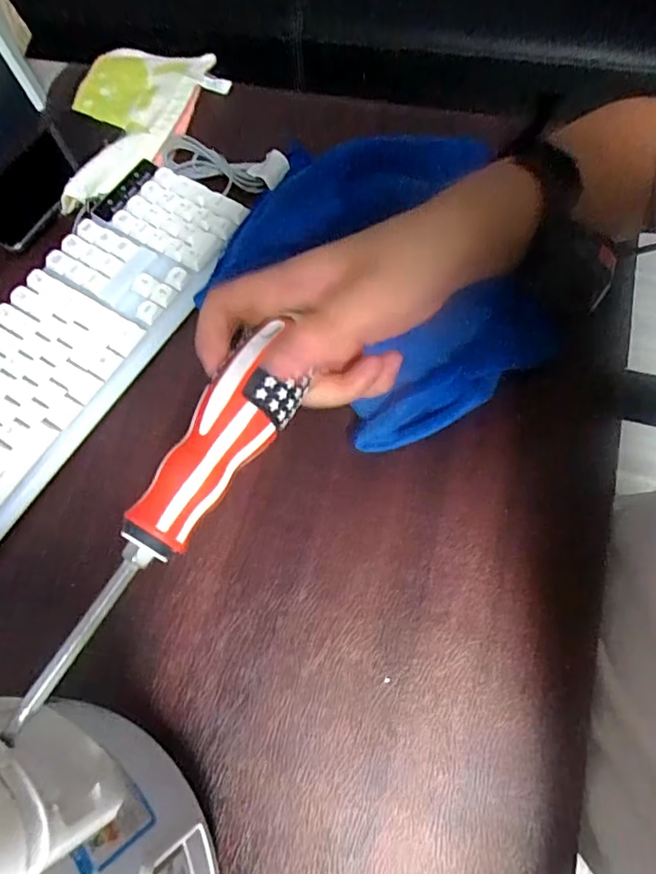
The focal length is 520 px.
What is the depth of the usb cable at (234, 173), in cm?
47.5
